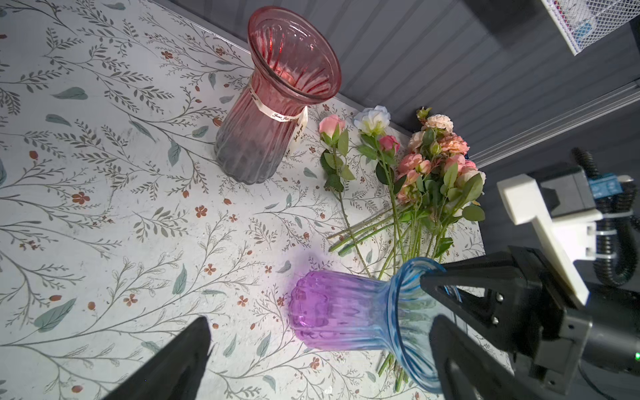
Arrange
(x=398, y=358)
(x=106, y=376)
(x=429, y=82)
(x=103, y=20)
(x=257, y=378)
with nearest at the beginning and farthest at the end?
(x=398, y=358), (x=106, y=376), (x=257, y=378), (x=103, y=20), (x=429, y=82)

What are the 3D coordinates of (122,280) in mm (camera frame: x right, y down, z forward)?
(-234, 89, 264)

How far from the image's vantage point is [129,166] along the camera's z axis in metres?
0.300

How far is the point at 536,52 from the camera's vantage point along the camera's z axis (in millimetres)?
496

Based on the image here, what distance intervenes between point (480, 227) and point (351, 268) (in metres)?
0.635

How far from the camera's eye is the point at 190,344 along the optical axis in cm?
8.0

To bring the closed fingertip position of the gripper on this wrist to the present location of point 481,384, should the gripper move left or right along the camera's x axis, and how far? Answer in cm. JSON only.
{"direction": "right", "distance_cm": 4.8}

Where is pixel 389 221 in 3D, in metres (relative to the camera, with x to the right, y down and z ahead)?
(0.164, 0.048, 0.532)

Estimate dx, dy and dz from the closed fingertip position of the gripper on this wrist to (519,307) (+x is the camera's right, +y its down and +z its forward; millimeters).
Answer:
(158, 29, 83)

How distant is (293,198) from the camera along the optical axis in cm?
41.6

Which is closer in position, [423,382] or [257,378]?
[423,382]

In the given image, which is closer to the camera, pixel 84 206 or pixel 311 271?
pixel 84 206

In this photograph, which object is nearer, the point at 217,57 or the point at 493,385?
the point at 493,385

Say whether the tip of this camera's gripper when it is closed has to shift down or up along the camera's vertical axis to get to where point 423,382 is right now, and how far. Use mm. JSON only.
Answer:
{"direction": "down", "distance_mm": 81}

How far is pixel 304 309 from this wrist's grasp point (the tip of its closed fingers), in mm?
243

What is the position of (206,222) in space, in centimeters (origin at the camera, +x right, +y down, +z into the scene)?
(-16.8, 3.1, 32.9)

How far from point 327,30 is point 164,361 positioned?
21.89 inches

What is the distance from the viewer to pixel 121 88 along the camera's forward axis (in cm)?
32.3

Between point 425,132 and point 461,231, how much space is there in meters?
0.309

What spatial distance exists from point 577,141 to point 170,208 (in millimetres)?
1010

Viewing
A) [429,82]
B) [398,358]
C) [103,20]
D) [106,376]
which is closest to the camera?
[398,358]

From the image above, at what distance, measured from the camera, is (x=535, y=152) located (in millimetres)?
715

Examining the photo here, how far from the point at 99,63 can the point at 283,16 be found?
0.293 m

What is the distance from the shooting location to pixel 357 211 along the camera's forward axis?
19.24 inches

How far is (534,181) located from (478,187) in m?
0.399

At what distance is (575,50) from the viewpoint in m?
0.357

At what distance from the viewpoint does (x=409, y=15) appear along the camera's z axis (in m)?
0.440
